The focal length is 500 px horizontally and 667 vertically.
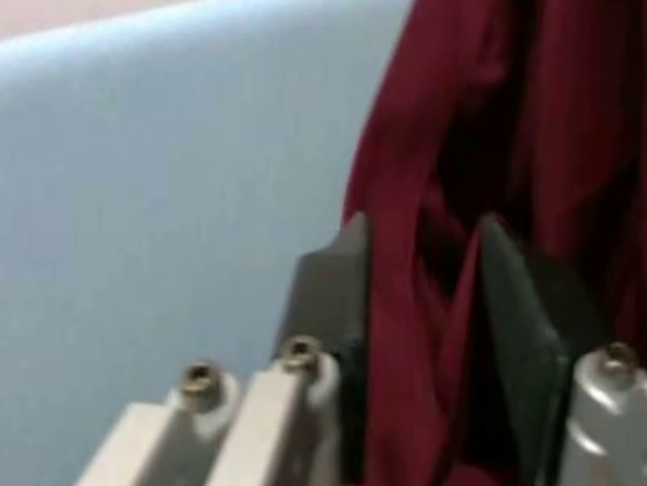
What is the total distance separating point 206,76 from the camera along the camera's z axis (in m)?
0.580

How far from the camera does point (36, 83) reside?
526mm

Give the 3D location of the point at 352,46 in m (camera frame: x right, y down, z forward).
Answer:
(0.039, -0.186, 0.636)

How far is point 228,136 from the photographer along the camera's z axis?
58.9 centimetres

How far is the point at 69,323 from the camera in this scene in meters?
0.548

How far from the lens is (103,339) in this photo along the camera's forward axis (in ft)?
1.839

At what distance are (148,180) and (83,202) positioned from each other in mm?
64

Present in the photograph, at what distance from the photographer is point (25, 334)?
53.4cm

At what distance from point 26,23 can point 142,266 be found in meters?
0.284

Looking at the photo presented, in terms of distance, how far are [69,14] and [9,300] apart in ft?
0.964

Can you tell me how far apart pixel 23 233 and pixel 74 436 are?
0.544ft

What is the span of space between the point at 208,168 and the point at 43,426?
262 mm

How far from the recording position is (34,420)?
542 mm

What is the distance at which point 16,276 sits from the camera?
52.9cm

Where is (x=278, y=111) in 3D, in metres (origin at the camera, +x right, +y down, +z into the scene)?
(-0.051, -0.117, 0.608)

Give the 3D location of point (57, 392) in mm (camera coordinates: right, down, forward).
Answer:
(-272, 117, 548)

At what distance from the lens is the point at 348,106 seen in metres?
0.641

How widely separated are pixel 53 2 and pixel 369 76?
395 millimetres
